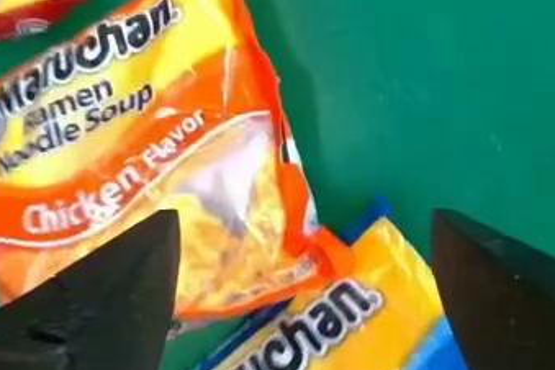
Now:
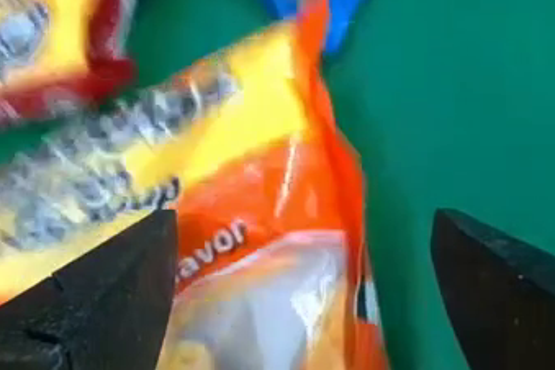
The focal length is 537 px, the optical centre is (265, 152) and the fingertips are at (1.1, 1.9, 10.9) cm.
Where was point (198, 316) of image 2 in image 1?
[185, 176]
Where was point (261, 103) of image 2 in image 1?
[200, 24]
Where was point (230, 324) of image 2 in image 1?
[206, 179]
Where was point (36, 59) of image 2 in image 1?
out of view
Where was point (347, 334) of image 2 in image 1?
[278, 173]
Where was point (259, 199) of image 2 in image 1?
[210, 95]
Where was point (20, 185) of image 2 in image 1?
[20, 100]
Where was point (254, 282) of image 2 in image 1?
[216, 152]
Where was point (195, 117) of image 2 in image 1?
[151, 36]
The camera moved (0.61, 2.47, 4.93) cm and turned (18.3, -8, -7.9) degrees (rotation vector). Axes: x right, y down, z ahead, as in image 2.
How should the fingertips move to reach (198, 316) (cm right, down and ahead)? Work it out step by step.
Same point in image 1: (185, 176)
Lens distortion: small
Corrected for the turn = (185, 176) rotated by (-18.3, 8, 7.9) degrees = (243, 348)
Shift in x = 243 - 198 = 45 px
Pixels from centre = 243 - 265 = -22 px
Depth = (focal length × move right - pixels from centre × move ahead) / shift = (537 × 0.61 - (-22) × 4.93) / 45 = (327.57 - (-108.46)) / 45 = 436.03 / 45 = 9.7 cm
Right of the camera = (x - centre x) × depth / focal length = (198 - 265) × 9.7 / 537 = -1.2 cm
Down from the camera = (y - centre y) × depth / focal length = (316 - 152) × 9.7 / 537 = 3.0 cm
From the fingertips = (right, down, depth) - fingertips = (-1.2, 3.0, 9.7) - (1.1, 1.9, 10.9) = (-2.3, 1.1, -1.2) cm
Would closing now pinch that exact spot? maybe
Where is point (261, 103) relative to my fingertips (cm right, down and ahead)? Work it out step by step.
Same point in image 1: (200, 24)
Lens distortion: small
Corrected for the turn = (200, 24) rotated by (-18.3, 8, 7.9) degrees = (282, 196)
Shift in y = 196 - 103 = 93 px
Pixels from centre = 196 - 152 = 44 px
Depth = (focal length × move down - pixels from centre × move ahead) / shift = (537 × 2.47 - 44 × 4.93) / 93 = (1326.39 - 216.92) / 93 = 1109.47 / 93 = 11.9 cm
Right of the camera = (x - centre x) × depth / focal length = (261 - 265) × 11.9 / 537 = -0.1 cm
Down from the camera = (y - centre y) × depth / focal length = (103 - 152) × 11.9 / 537 = -1.1 cm
From the fingertips = (right, down, depth) - fingertips = (-0.1, -1.1, 11.9) - (1.1, 1.9, 10.9) = (-1.2, -3.0, 1.0) cm
Would closing now pinch that exact spot? no
